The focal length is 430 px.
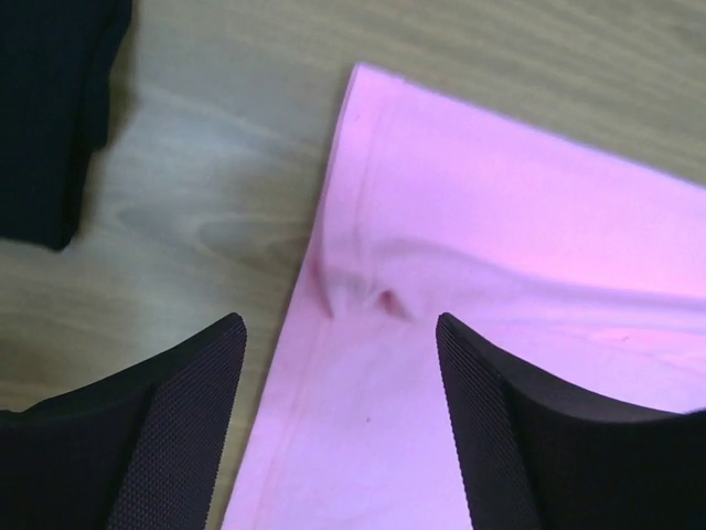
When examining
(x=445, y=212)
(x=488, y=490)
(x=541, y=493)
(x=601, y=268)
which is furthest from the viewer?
(x=601, y=268)

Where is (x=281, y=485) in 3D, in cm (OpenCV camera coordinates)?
(-4.1, 11.9, 23.9)

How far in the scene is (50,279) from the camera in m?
0.197

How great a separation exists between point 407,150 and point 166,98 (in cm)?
11.4

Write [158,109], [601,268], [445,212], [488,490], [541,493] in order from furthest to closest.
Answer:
[601,268]
[445,212]
[158,109]
[488,490]
[541,493]

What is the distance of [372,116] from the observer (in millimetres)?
209

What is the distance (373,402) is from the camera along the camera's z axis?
0.239m

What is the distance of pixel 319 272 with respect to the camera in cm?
21.9

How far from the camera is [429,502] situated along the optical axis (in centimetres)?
26.1

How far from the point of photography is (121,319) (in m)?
0.206

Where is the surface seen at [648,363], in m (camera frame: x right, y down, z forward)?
(0.186, 0.059, 0.272)

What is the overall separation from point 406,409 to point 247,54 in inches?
7.83

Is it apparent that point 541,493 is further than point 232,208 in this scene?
No

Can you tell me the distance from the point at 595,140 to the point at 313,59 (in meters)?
0.158

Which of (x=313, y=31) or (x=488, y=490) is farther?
(x=313, y=31)

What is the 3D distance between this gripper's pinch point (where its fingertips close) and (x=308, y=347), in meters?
0.082

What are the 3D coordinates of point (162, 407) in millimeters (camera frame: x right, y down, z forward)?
(-40, 28, 89)

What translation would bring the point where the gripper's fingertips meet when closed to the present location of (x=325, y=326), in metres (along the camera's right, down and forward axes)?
(-0.010, 0.012, 0.076)

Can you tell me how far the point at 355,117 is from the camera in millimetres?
207

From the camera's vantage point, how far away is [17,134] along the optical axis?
0.534ft

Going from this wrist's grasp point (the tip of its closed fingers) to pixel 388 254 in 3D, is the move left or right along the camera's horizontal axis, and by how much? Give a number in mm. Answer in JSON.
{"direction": "right", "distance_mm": 23}

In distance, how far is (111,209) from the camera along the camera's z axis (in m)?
0.196

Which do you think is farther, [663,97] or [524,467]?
[663,97]

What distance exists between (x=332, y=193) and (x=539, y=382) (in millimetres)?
147

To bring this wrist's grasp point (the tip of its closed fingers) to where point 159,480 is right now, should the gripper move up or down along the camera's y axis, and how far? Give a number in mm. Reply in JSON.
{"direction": "down", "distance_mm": 27}

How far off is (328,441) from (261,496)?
48 mm

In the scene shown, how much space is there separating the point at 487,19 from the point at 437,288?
13.7 centimetres
